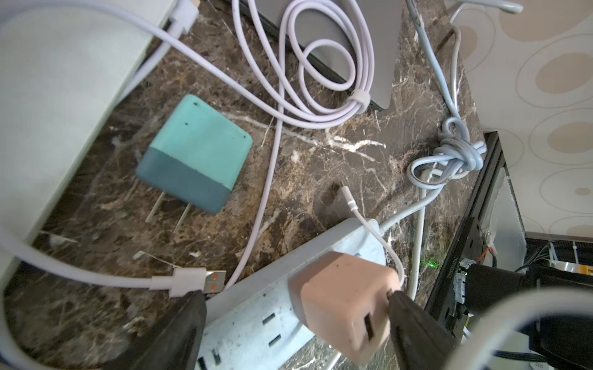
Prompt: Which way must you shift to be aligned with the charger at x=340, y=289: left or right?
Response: right

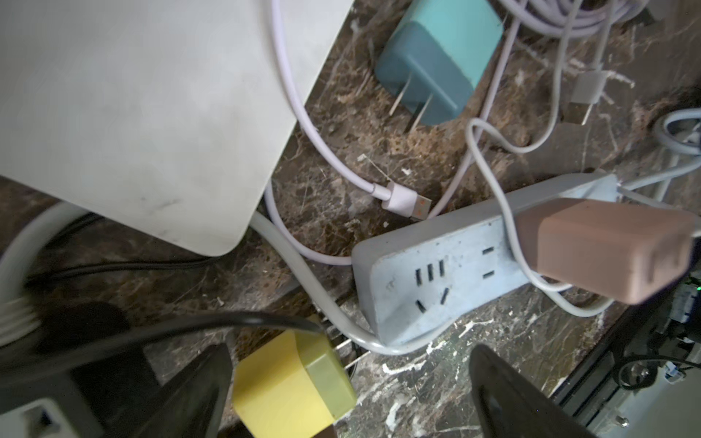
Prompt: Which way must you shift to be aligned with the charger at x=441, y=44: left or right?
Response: right

